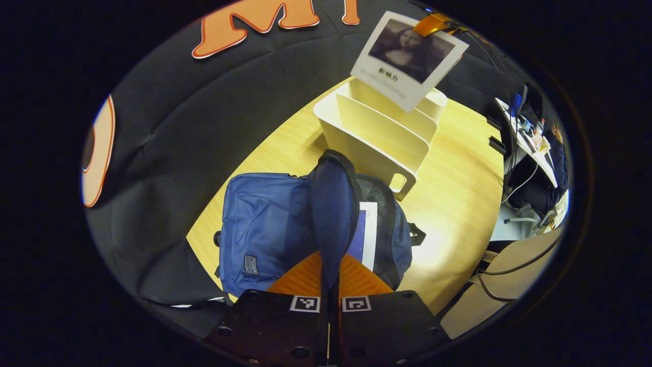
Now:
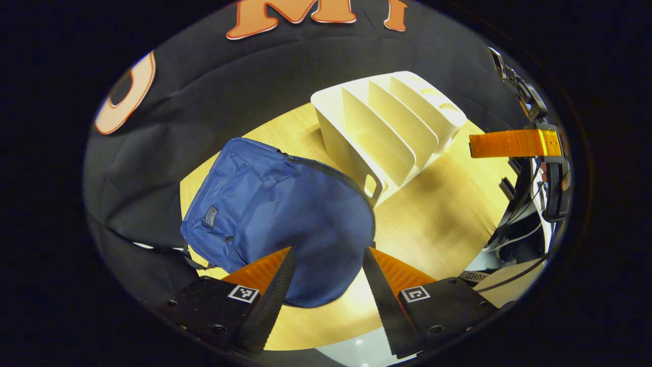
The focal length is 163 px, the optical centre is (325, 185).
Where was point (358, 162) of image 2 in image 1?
[378, 164]
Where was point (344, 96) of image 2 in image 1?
[339, 101]
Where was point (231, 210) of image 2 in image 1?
[270, 251]
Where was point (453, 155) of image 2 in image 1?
[443, 131]
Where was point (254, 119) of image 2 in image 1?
[243, 148]
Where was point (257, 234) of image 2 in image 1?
hidden
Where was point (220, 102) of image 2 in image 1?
[203, 137]
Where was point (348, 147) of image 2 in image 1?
[369, 152]
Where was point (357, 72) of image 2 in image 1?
[326, 75]
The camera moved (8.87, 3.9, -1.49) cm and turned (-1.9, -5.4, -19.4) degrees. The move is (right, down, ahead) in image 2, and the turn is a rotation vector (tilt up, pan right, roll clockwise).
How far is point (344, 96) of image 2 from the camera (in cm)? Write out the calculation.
In image 1: (339, 101)
Lens distortion: too large to triangulate
Depth by eye ≈ 33.2 cm
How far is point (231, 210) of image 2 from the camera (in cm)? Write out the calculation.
In image 1: (270, 251)
Lens distortion: too large to triangulate
Depth by eye ≈ 31.9 cm
